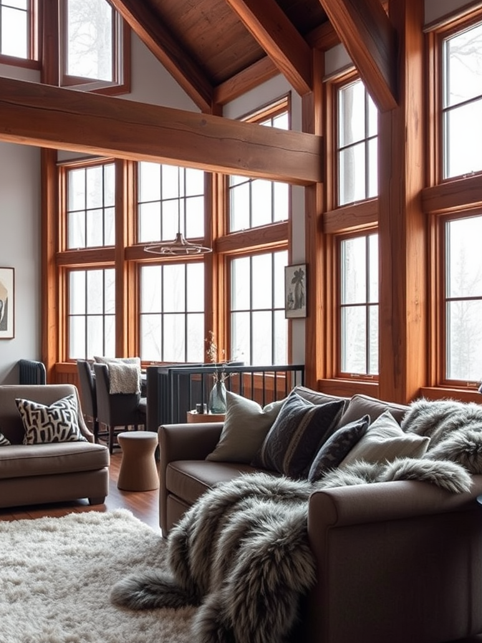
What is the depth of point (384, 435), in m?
2.898
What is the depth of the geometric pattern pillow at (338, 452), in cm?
316.8
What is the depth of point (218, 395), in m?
5.418
